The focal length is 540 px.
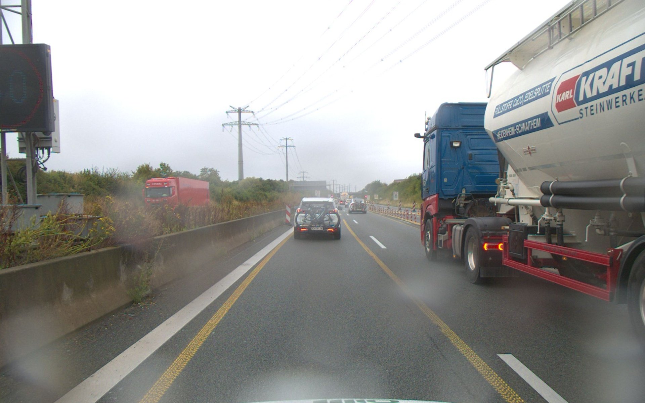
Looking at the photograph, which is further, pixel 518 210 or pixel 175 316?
pixel 518 210

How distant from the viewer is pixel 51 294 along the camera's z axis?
5.76m

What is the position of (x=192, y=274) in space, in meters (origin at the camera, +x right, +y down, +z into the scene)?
(-2.70, 1.46, 10.85)

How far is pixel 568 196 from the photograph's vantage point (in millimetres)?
6470

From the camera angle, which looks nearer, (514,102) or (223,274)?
(514,102)

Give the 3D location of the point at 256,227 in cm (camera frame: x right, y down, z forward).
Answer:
(-288, 112, 2192)

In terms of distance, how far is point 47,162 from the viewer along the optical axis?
26.1 ft

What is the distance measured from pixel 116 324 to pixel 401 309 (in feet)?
12.4

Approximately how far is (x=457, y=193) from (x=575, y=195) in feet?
20.8

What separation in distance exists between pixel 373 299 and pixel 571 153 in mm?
3594

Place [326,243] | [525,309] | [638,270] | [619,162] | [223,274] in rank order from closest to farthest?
[638,270] → [619,162] → [525,309] → [223,274] → [326,243]

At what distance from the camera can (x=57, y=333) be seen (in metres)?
5.61

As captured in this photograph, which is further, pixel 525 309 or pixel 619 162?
pixel 525 309

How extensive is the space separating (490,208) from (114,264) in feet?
28.9

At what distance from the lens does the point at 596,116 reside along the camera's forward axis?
5752mm

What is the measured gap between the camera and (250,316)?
716 cm

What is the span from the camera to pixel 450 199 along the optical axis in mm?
12671

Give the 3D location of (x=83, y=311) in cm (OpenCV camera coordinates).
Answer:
(-285, 126, 632)

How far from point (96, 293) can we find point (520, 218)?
7453 millimetres

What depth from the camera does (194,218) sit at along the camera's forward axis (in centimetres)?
1336

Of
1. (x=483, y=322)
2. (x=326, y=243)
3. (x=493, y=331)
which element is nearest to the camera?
(x=493, y=331)

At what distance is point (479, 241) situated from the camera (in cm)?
985

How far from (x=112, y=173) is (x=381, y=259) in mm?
66483
